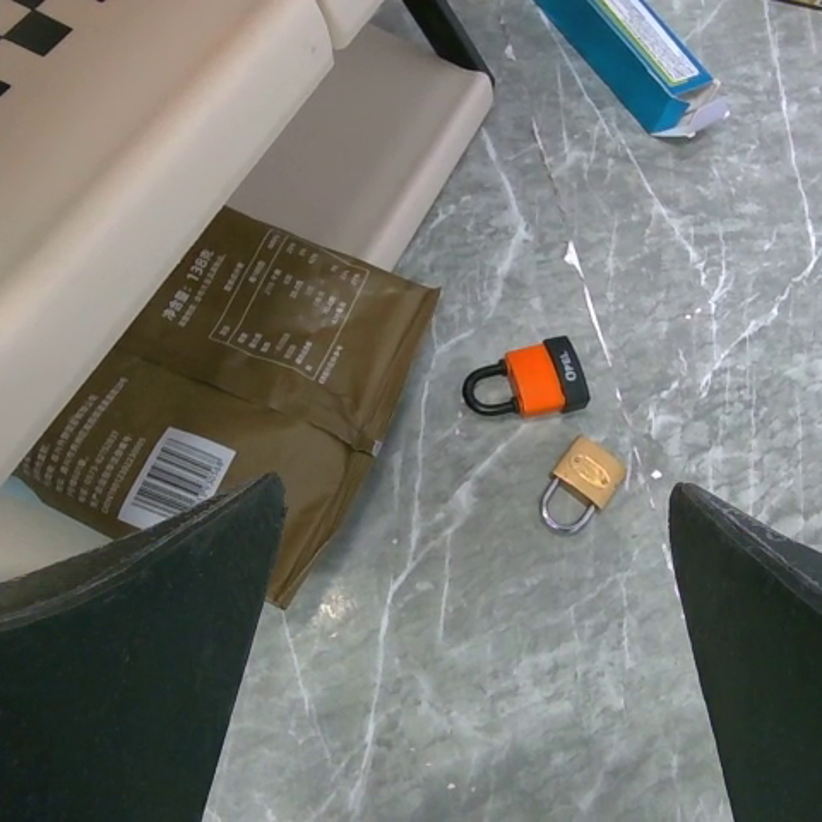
**Question:** From the camera's view, the space between the brown packet seen at (247,360) and the orange padlock seen at (538,377) lies on which side of the brown packet seen at (247,360), left or right?
A. left
B. right
**Answer:** B

**Question:** Hit the brown packet seen at (247,360) from its left side, as seen in the image: would it move toward the picture's middle?
A. no
B. yes
**Answer:** B

